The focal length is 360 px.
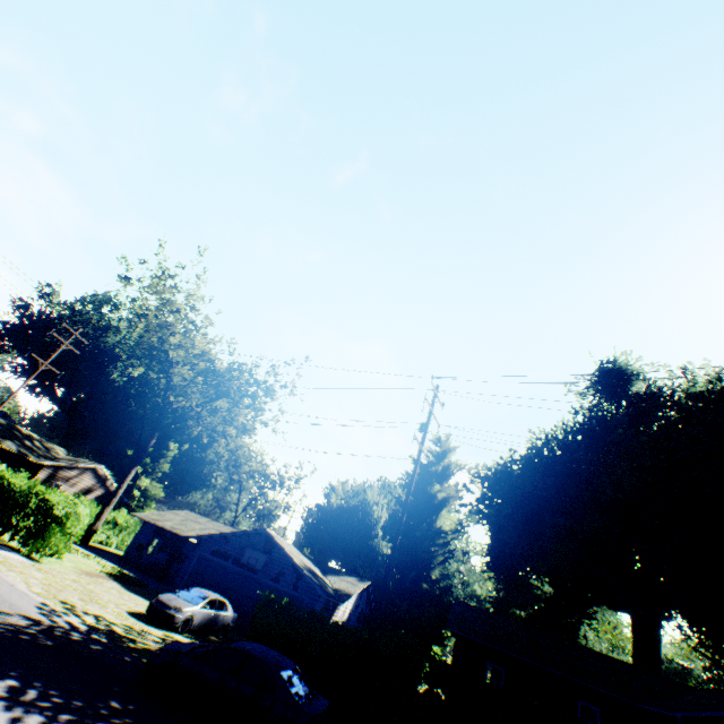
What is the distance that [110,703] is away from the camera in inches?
310

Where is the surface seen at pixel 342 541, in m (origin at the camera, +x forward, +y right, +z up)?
(54.06, -2.96, -26.78)

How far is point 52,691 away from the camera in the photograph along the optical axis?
7.37 meters

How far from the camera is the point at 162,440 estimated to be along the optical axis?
6231cm

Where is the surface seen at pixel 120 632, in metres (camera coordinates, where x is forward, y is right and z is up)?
(12.48, -8.32, -9.34)

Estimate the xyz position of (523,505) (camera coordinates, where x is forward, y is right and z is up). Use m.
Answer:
(31.59, 14.07, -12.49)

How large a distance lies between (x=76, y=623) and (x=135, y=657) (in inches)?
98.1

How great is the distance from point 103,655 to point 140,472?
57.9 metres

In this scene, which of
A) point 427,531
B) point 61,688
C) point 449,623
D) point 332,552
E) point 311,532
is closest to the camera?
point 61,688

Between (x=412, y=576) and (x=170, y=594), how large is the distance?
2763 cm

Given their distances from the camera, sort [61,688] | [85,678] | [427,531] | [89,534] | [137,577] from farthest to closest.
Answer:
[427,531] > [89,534] > [137,577] > [85,678] > [61,688]

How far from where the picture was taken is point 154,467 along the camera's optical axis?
60531 millimetres

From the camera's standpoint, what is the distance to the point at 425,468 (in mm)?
43781

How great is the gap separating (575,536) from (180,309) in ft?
134

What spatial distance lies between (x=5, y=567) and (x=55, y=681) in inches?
405

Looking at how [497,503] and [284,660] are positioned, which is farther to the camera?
[497,503]

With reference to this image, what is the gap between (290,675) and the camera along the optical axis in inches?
361

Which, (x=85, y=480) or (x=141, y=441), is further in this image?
(x=141, y=441)

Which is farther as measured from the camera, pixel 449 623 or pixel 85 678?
pixel 449 623

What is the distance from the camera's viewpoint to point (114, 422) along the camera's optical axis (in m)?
57.9

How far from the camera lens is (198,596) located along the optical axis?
17.3 m

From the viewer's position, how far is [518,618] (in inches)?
2263

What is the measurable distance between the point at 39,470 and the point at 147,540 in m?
14.8
